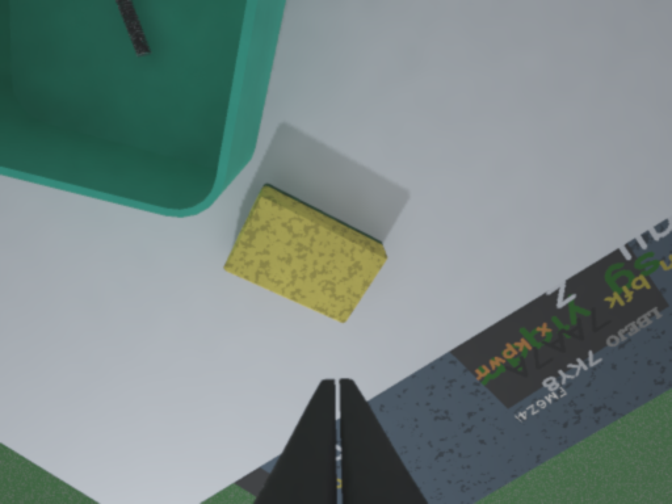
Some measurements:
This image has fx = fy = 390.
distance the bin at <133, 103> to the sponge at <305, 255> - 127 millimeters
range the bolt at <134, 26> to the spot at <49, 456> - 338 millimeters
the bin at <133, 103> range from camera - 218 millimeters
the bolt at <134, 26> z-depth - 196 millimeters
closer to camera (the sponge at <305, 255> vs the spot at <49, 456>) - the sponge at <305, 255>
camera-to-spot at <131, 252> distance - 256 millimeters
distance from the spot at <131, 252> to the spot at <68, 365> - 110 millimeters
